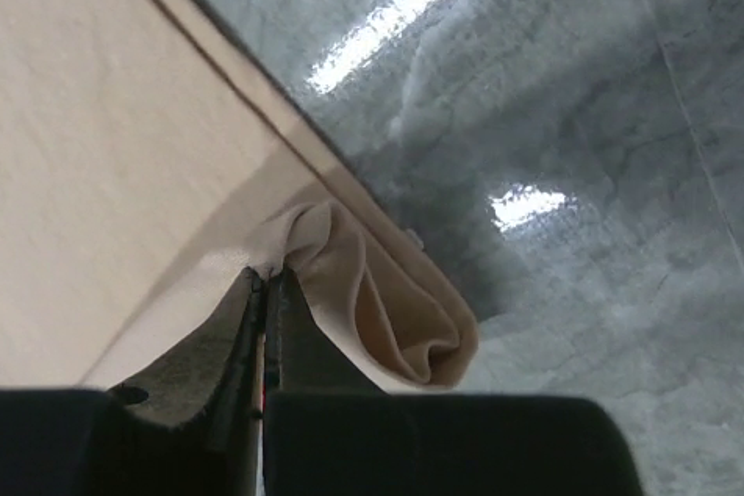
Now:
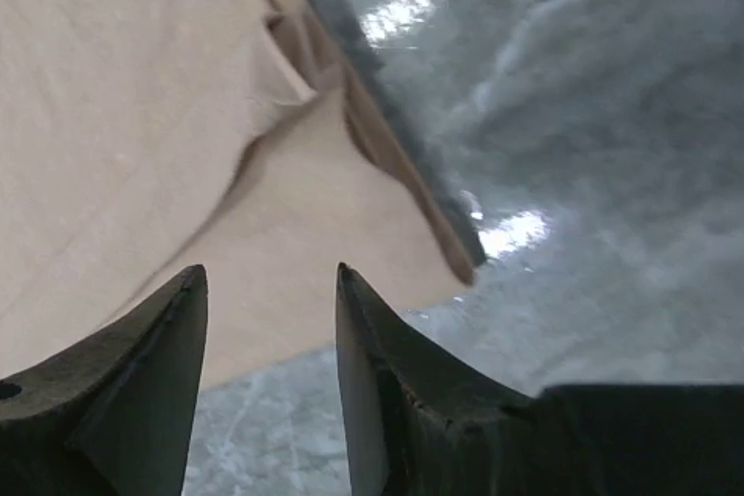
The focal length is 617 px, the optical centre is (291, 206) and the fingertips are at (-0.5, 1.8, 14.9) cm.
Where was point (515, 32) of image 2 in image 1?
[413, 60]
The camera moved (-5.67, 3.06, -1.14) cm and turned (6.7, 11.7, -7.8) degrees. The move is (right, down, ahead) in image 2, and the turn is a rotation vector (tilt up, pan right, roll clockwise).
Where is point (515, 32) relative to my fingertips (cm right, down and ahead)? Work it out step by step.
Match in image 1: (413, 60)
Lens distortion: small
Without the rotation = (413, 60) rotated by (-6.7, -11.7, 7.8) degrees = (298, 145)
Disparity in x = 298 - 515 = -217 px
Pixels from centre = 298 - 291 = 7 px
Depth = (focal length · move right - pixels from centre · move ahead) / disparity = (617 · (-5.67) - 7 · (-1.14)) / (-217) = (-3498.39 - (-7.98)) / (-217) = -3490.41 / (-217) = 16.1 cm
Right of the camera = (x - centre x) · depth / focal length = (515 - 291) · 16.1 / 617 = 5.8 cm
Down from the camera = (y - centre y) · depth / focal length = (32 - 206) · 16.1 / 617 = -4.5 cm
Offset = (right, down, depth) - fingertips = (5.8, -4.5, 16.1) - (-0.5, 1.8, 14.9) = (6.3, -6.3, 1.2) cm
Would closing now pinch that exact spot? no
